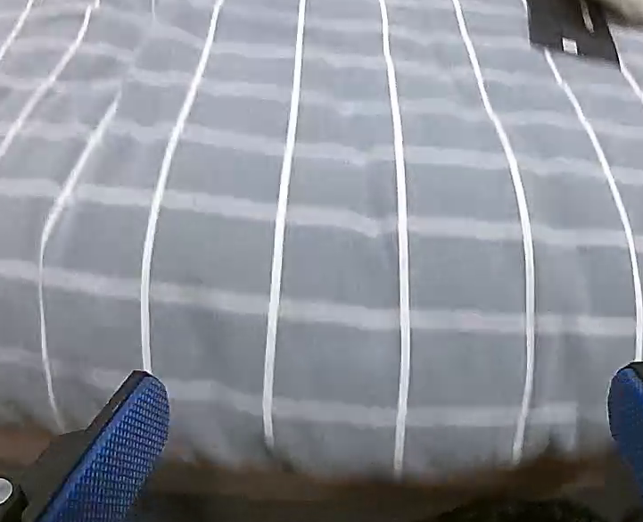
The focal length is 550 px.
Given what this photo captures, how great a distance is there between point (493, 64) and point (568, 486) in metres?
0.32

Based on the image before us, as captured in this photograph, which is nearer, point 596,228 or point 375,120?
point 596,228

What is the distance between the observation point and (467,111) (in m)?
0.25

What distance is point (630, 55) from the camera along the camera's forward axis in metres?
0.29

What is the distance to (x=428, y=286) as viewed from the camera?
202 millimetres

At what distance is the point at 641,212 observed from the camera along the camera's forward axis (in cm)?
21.1

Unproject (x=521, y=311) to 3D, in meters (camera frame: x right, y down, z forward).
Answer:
(0.076, 0.020, 0.199)

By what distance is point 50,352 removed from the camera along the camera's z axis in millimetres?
203

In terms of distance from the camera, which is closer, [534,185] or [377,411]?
[377,411]

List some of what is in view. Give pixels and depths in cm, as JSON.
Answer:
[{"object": "bed", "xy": [302, 178], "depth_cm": 22.2}]

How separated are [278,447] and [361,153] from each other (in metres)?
0.13

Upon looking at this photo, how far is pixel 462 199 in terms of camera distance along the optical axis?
21.6cm

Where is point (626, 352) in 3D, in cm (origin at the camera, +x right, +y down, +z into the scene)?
(12.1, 3.9, 19.4)

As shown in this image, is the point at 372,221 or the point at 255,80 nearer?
the point at 372,221

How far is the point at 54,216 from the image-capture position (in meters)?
0.21

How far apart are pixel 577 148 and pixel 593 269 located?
0.07 metres

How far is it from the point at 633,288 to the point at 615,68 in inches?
6.48

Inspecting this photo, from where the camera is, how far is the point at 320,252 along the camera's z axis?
0.677ft
